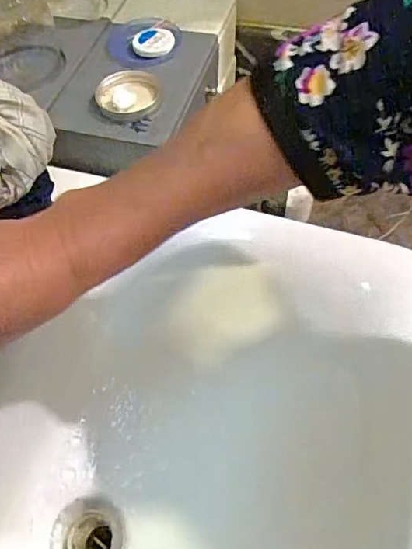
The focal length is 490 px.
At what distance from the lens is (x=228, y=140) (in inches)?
9.20

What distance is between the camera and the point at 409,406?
36.9cm

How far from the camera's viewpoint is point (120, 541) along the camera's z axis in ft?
1.334

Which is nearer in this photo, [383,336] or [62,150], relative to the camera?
[383,336]

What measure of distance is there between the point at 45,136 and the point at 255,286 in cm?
20.5

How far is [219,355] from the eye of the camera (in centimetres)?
43.0

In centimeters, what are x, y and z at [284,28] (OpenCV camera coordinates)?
(9.1, -28.6, 56.5)

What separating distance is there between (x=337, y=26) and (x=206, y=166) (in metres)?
0.085

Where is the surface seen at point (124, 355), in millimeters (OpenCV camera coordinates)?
(-75, 73, 450)

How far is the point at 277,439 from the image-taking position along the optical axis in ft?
1.334

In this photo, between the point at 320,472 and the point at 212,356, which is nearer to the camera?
the point at 320,472

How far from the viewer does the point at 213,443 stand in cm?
41.8

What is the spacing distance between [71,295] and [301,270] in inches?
8.66

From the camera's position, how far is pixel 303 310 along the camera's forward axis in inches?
15.93

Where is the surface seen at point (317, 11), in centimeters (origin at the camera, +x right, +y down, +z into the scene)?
(12.2, -29.0, 54.0)

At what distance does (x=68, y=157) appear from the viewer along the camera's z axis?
1.464ft

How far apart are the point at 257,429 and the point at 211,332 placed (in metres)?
0.086

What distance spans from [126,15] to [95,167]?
0.192m

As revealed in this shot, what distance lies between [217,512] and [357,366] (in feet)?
0.516

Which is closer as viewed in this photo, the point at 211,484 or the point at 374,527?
the point at 374,527

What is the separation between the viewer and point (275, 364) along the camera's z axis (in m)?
0.416
